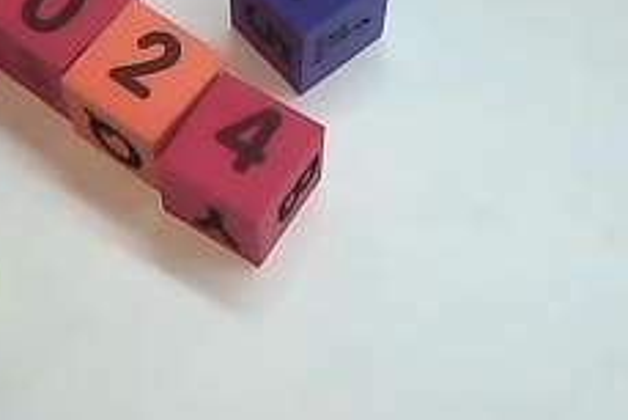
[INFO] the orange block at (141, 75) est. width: 5.0 cm
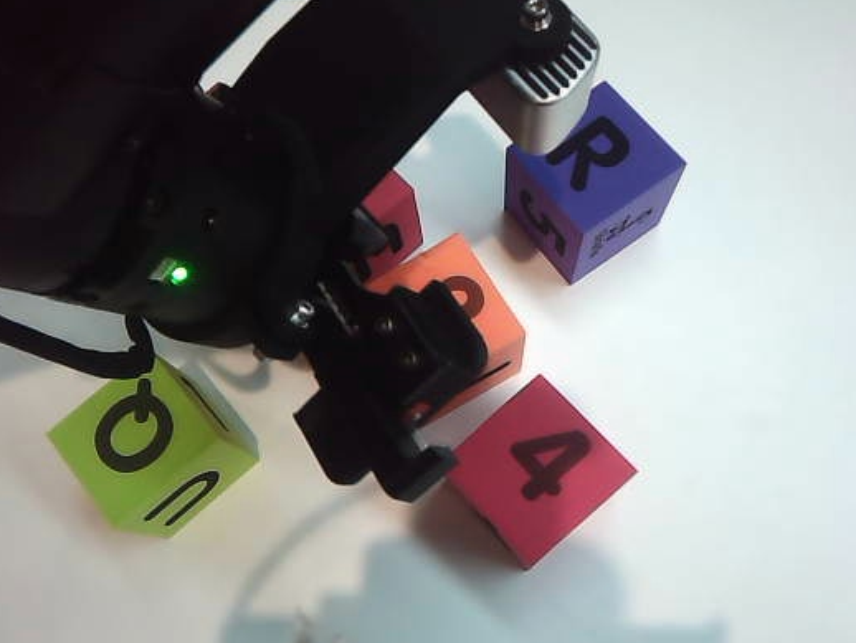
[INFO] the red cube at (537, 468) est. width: 5.1 cm
